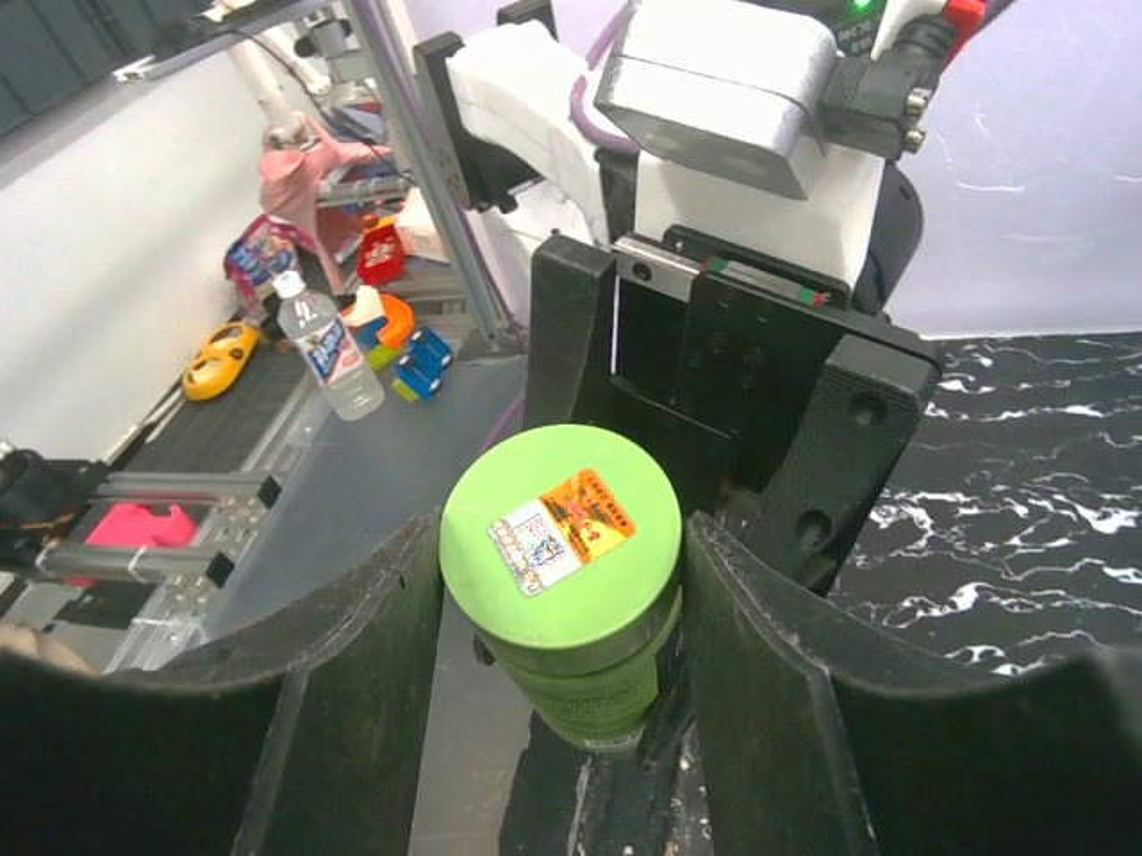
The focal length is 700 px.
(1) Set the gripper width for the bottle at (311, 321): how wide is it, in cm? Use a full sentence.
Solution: To fit around the bottle at (311, 321), the fingers should spread 6.0 cm.
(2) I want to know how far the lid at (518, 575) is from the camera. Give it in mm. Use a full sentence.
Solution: The lid at (518, 575) appears at a camera distance of 134 mm.
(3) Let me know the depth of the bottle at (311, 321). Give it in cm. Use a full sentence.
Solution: The range from the camera to the bottle at (311, 321) is 80.2 cm.
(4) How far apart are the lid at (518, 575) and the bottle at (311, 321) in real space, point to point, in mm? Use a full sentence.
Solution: The segment joining the lid at (518, 575) and the bottle at (311, 321) has a length of 744 mm.
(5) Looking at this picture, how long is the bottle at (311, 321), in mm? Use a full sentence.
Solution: Judging from the image, the bottle at (311, 321) is about 198 mm long.
